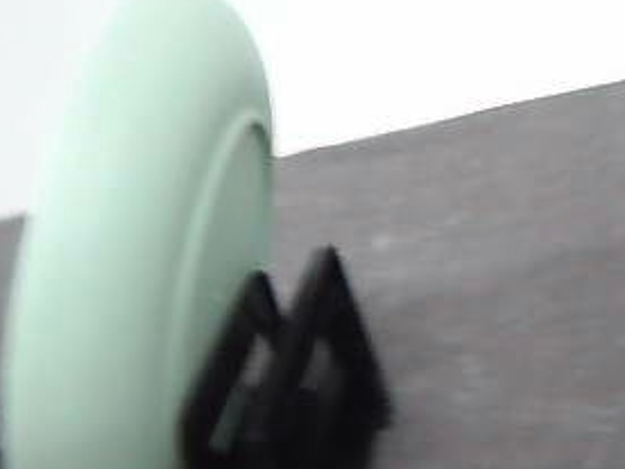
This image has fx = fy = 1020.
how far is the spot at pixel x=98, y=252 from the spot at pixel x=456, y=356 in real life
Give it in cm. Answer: Best guess: 21.8 cm.
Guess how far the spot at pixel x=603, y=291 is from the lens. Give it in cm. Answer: The camera is 44.4 cm from the spot at pixel x=603, y=291.
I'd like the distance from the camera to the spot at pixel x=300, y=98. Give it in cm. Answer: Approximately 74.5 cm.
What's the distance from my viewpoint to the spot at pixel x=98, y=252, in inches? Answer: The depth is 10.0 in.
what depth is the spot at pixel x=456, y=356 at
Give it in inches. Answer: I'd say 17.1 in.
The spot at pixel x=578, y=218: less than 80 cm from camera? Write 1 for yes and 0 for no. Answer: 1
